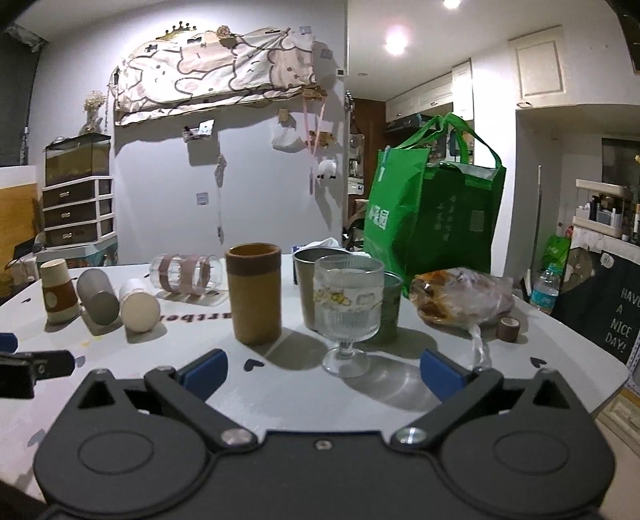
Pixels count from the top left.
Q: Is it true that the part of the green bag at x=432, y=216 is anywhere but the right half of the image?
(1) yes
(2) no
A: 2
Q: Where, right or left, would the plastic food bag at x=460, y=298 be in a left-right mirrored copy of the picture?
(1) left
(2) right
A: 1
